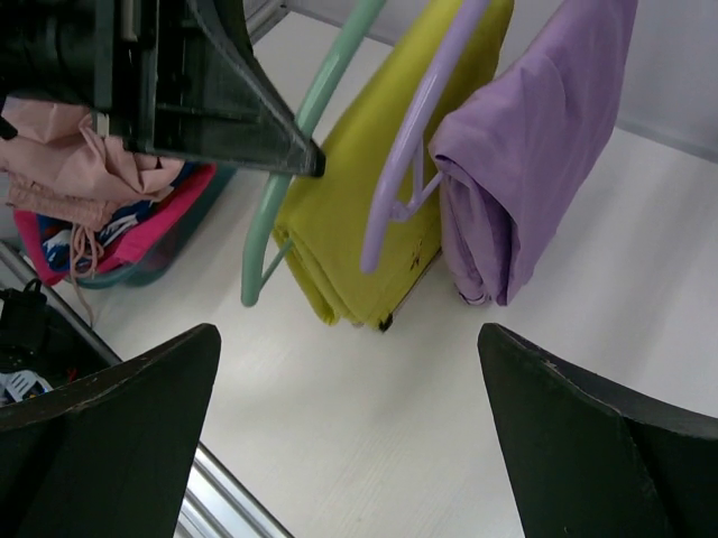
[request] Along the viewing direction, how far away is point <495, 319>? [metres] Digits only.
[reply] 0.548
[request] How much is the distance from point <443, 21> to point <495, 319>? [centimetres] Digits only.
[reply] 36.2
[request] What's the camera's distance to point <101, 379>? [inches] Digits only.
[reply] 3.7
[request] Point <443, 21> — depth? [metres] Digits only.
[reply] 0.288
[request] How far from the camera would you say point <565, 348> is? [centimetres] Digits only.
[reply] 51.8
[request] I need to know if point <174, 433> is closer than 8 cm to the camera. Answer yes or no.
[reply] No.
